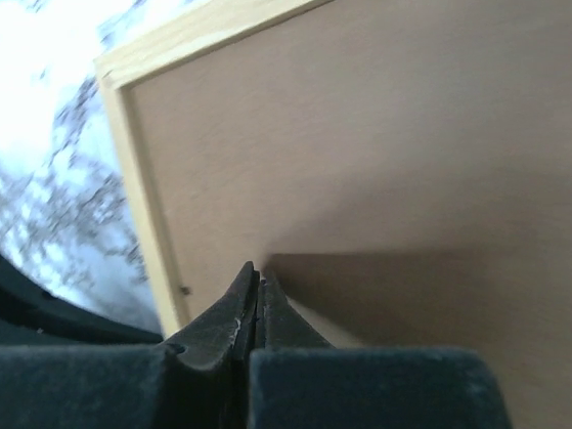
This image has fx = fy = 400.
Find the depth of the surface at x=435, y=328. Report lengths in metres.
About 0.115 metres.

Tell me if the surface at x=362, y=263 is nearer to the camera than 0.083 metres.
No.

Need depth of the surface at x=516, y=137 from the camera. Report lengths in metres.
About 0.094 metres.

